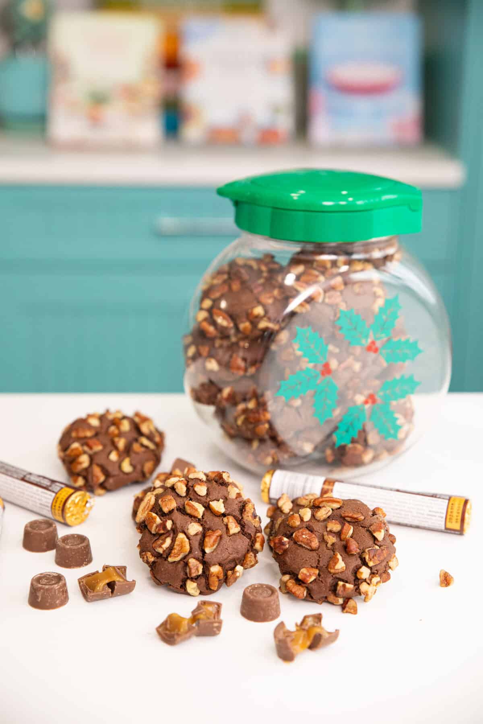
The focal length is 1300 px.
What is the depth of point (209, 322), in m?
0.810
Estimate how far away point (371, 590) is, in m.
0.700
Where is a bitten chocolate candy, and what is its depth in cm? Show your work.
Pixel: (192, 624)
Edge pixels: (158, 636), (221, 613)
Size in pixels = √((221 - 158)² + (636 - 613)²) = 67 px
True size ≈ 3.4 cm
Depth = focal length × true size / size in pixels = 1300 × 3.4 / 67 = 66.0 cm
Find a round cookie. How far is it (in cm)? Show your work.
Pixel: (330, 548)
Edge pixels: (268, 523), (389, 572)
Size in pixels = √((389 - 268)² + (572 - 523)²) = 131 px
True size ≈ 7.1 cm
Depth = focal length × true size / size in pixels = 1300 × 7.1 / 131 = 70.5 cm
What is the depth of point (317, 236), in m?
0.778
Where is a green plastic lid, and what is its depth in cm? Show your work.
Pixel: (324, 205)
Edge pixels: (217, 192), (421, 208)
Size in pixels = √((421 - 217)² + (208 - 192)²) = 205 px
True size ≈ 12.4 cm
Depth = focal length × true size / size in pixels = 1300 × 12.4 / 205 = 78.6 cm
